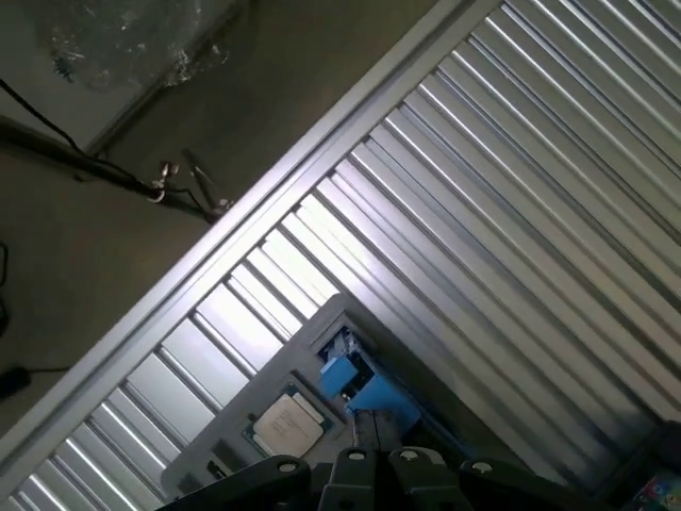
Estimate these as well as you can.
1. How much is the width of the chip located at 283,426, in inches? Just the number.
1.9
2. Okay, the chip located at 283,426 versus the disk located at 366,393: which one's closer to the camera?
disk
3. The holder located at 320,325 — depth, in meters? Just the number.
0.327
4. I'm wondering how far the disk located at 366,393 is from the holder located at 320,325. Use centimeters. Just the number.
15.7
